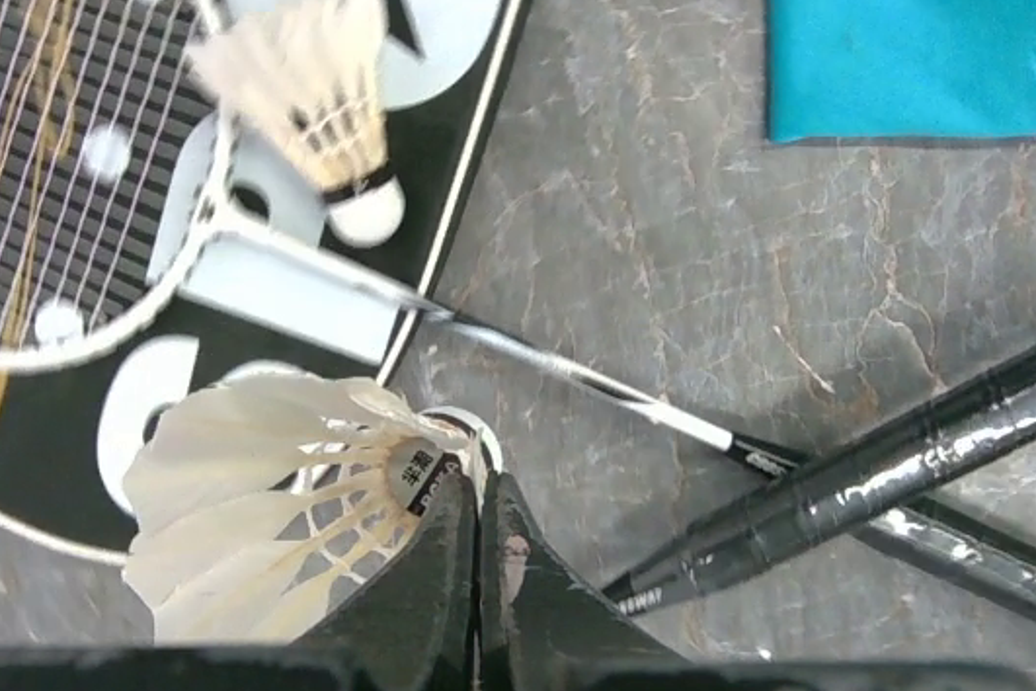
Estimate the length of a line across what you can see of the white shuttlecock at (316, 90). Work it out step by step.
Actual size ≈ 8.1 cm
Endpoints: (277, 7), (387, 238)
Apparent size = √((387 − 277)² + (238 − 7)²) = 256 px
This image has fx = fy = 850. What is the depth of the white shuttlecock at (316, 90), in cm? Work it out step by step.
Depth = focal length × actual size ÷ apparent size = 850 × 8.1 ÷ 256 = 26.9 cm
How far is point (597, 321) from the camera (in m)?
0.321
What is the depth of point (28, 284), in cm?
33.1
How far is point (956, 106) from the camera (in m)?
0.278
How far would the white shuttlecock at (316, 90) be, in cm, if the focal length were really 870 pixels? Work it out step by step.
Depth = focal length × actual size ÷ apparent size = 870 × 8.1 ÷ 256 = 27.5 cm
